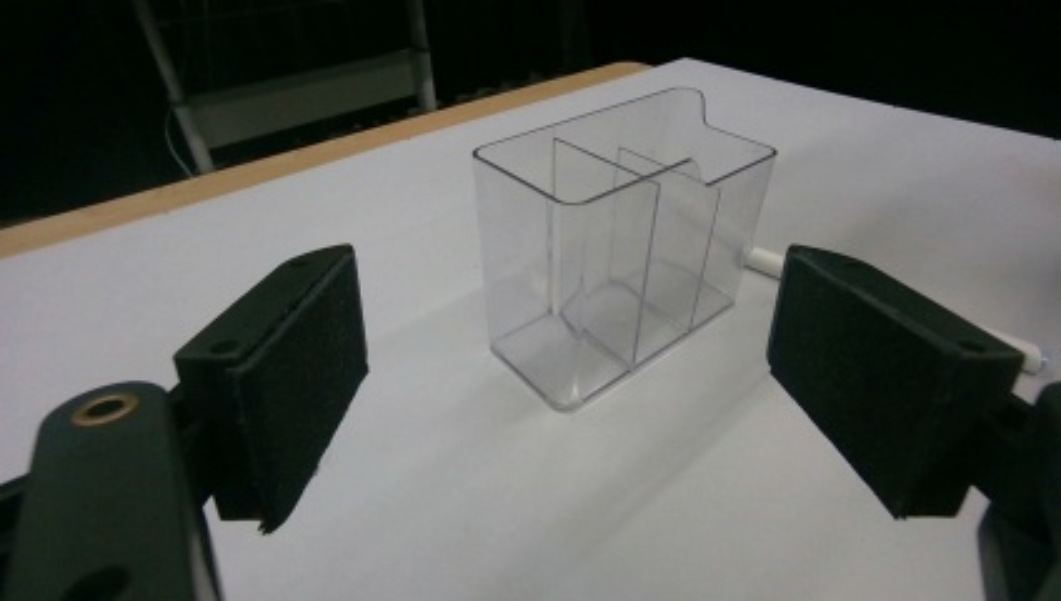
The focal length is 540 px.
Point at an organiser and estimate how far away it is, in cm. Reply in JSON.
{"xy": [621, 194], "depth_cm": 18.9}
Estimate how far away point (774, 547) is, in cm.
18.6
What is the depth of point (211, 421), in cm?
7.0
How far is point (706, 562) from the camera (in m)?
0.182
